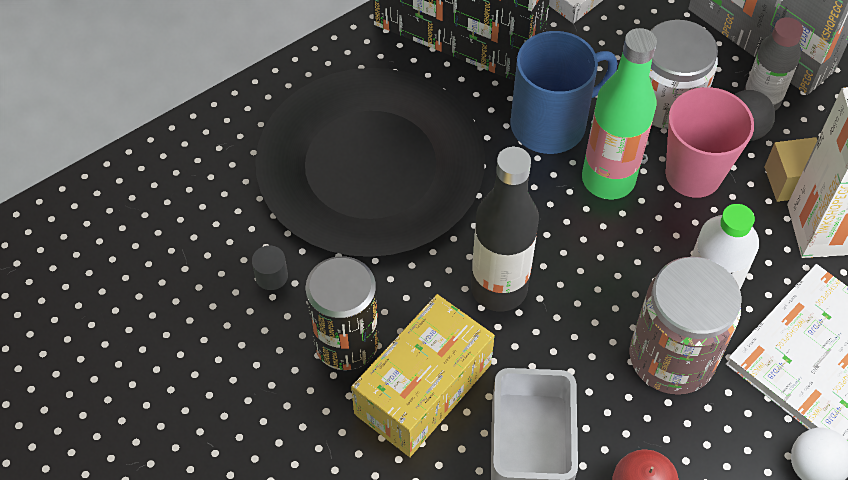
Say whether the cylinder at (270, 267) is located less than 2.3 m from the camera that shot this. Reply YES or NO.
YES
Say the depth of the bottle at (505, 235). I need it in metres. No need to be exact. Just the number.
1.2
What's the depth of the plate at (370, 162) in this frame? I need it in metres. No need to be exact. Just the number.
1.4
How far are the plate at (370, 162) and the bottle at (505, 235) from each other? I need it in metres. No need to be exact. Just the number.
0.3
